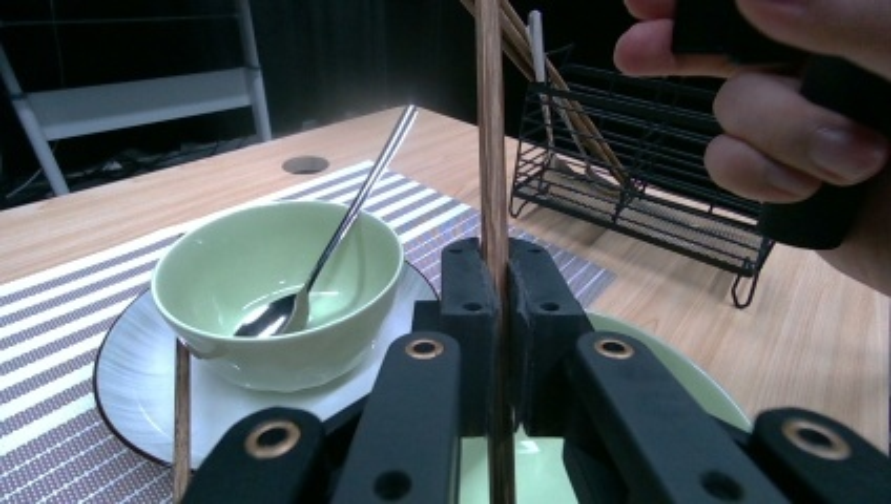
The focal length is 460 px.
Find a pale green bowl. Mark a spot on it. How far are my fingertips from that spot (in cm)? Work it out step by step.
Where the fingertips would meet: at (485, 283), depth ≈ 11.4 cm
Pale green bowl: at (240, 261), depth ≈ 26.9 cm
Forward = object depth - fingertip depth = 26.9 - 11.4 = 15.5 cm
Right of the fingertips ≈ -13.1 cm
Down from the fingertips ≈ -0.3 cm
Total distance = sqrt(forward^2 + right^2 + down^2) = sqrt(15.5^2 + (-13.1)^2 + (-0.3)^2) = 20.3 cm
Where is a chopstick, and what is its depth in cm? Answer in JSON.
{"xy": [181, 389], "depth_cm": 20.6}
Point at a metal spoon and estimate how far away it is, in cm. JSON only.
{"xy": [282, 318], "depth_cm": 24.7}
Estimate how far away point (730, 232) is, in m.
0.426
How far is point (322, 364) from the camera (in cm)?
21.2
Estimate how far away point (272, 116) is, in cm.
216.9
